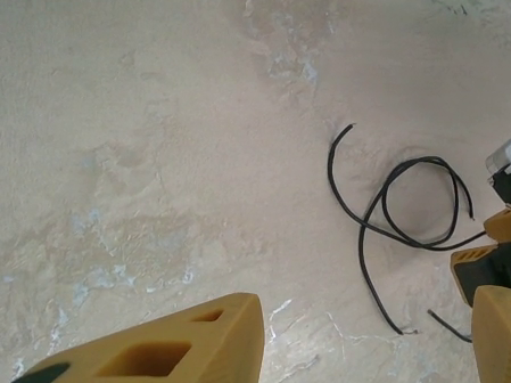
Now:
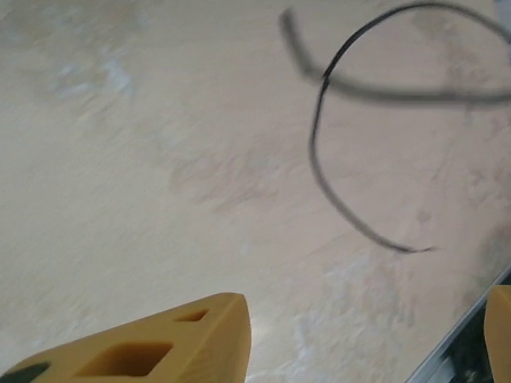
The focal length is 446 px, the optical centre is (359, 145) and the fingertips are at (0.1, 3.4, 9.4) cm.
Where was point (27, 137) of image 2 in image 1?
[250, 103]
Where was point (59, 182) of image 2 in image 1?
[263, 142]
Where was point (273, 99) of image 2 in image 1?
[411, 110]
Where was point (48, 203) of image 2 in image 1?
[254, 155]
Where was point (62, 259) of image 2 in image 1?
[256, 199]
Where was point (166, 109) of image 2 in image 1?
[337, 101]
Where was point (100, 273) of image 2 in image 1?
[278, 217]
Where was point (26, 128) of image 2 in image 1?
[250, 96]
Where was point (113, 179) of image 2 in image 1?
[296, 147]
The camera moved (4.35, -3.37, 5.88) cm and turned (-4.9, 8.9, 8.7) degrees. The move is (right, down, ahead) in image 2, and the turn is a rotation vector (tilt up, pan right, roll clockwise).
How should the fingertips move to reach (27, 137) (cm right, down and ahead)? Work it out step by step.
In image 1: (250, 103)
Lens distortion: small
With the camera's turn undone = (250, 103) rotated by (4.9, -8.9, -8.7) degrees = (163, 85)
Disparity in x = 163 - 27 = 136 px
Pixels from centre = 163 - 359 = -196 px
Depth = (focal length * move right - pixels from centre * move ahead) / disparity = (446 * 4.35 - (-196) * 5.88) / 136 = (1940.1 - (-1152.48)) / 136 = 3092.58 / 136 = 22.7 cm
Right of the camera: about -17.2 cm
Down from the camera: about -0.4 cm
Offset = (right, down, depth) - fingertips = (-17.2, -0.4, 22.7) - (0.1, 3.4, 9.4) = (-17.3, -3.8, 13.3) cm
Would closing now pinch that exact spot? no
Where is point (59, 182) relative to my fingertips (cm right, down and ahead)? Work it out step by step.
In image 1: (263, 142)
Lens distortion: small
With the camera's turn undone = (263, 142) rotated by (4.9, -8.9, -8.7) degrees = (185, 124)
Disparity in x = 185 - 59 = 126 px
Pixels from centre = 185 - 359 = -174 px
Depth = (focal length * move right - pixels from centre * move ahead) / disparity = (446 * 4.35 - (-174) * 5.88) / 126 = (1940.1 - (-1023.12)) / 126 = 2963.22 / 126 = 23.5 cm
Right of the camera: about -16.0 cm
Down from the camera: about 2.0 cm
Offset = (right, down, depth) - fingertips = (-16.0, 2.0, 23.5) - (0.1, 3.4, 9.4) = (-16.1, -1.4, 14.1) cm
Would closing now pinch that exact spot? no
